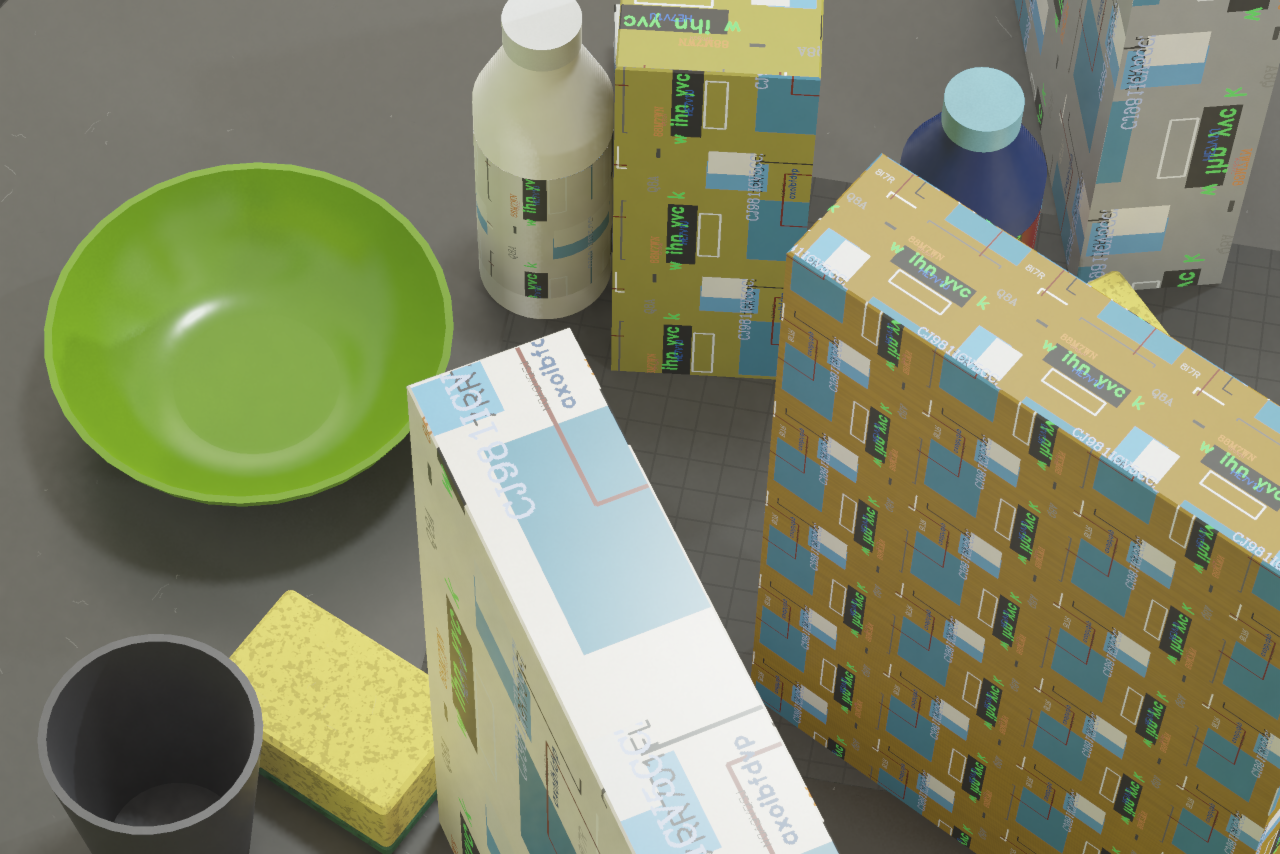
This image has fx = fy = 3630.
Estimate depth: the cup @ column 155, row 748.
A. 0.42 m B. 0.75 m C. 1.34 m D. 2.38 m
C
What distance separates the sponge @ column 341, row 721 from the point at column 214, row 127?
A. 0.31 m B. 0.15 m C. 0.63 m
A
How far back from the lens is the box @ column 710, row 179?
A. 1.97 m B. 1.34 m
B
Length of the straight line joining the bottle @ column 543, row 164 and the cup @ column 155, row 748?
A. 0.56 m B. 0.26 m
B
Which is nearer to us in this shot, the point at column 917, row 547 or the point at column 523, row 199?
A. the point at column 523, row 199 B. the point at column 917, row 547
B
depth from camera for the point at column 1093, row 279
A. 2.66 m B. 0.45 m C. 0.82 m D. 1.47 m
D
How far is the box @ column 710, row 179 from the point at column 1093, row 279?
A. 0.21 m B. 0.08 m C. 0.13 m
A
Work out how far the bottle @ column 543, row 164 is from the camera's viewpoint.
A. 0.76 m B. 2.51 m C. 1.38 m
C
